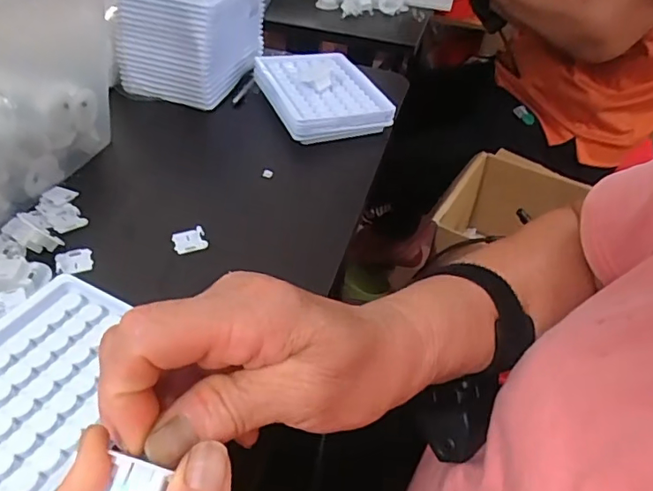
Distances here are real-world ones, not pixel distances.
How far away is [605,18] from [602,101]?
152 mm

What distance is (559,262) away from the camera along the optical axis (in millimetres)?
322

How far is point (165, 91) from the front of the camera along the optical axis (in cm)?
49.7

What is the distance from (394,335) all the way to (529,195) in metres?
0.68

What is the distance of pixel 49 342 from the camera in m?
0.28

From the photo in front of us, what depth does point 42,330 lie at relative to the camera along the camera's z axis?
0.28m

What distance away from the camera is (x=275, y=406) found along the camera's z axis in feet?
0.63

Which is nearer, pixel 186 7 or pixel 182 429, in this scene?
pixel 182 429

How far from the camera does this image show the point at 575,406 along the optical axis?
8.39 inches

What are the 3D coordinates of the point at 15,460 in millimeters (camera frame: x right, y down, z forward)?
(-137, 95, 231)

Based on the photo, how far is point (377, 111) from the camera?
0.47 meters

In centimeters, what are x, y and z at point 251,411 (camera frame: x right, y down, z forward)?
(-2.7, 6.1, 19.2)

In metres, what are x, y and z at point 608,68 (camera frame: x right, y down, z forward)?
(0.424, -0.266, 0.786)

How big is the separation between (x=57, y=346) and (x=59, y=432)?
0.05 meters

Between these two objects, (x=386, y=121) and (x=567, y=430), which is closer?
(x=567, y=430)

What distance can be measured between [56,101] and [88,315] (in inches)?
6.66

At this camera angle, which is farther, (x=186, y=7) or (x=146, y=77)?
(x=146, y=77)

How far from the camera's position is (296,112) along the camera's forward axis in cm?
45.2

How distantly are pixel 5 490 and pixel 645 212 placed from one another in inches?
13.02

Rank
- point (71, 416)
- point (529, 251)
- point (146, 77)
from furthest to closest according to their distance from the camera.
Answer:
point (146, 77), point (529, 251), point (71, 416)

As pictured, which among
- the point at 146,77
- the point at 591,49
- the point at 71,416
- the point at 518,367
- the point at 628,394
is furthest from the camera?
the point at 591,49

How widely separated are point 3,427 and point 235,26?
0.37m

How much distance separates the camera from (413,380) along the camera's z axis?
0.23 meters
